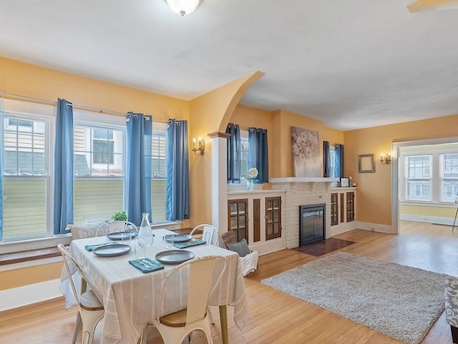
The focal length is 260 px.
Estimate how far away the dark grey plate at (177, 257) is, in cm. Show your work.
Endpoints: (155, 258), (194, 256)
Real span ~ 29.5 cm
Span in pixels = sqrt((194 - 155)**2 + (258 - 256)**2) = 39 px
Depth = focal length * real span / span in pixels = 260 * 29.5 / 39 = 196.7 cm
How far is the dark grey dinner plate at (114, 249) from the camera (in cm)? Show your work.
Endpoints: (93, 250), (131, 250)
Real span ~ 30.7 cm
Span in pixels = 131 - 93 = 38 px
Depth = focal length * real span / span in pixels = 260 * 30.7 / 38 = 210.1 cm
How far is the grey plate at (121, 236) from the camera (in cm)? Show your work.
Endpoints: (107, 237), (136, 234)
Real span ~ 29.3 cm
Span in pixels = sqrt((136 - 107)**2 + (237 - 234)**2) = 29 px
Depth = focal length * real span / span in pixels = 260 * 29.3 / 29 = 262.7 cm
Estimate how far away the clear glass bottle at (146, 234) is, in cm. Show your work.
Endpoints: (149, 214), (142, 256)
Real span ~ 35.1 cm
Span in pixels = sqrt((149 - 142)**2 + (256 - 214)**2) = 43 px
Depth = focal length * real span / span in pixels = 260 * 35.1 / 43 = 212.2 cm
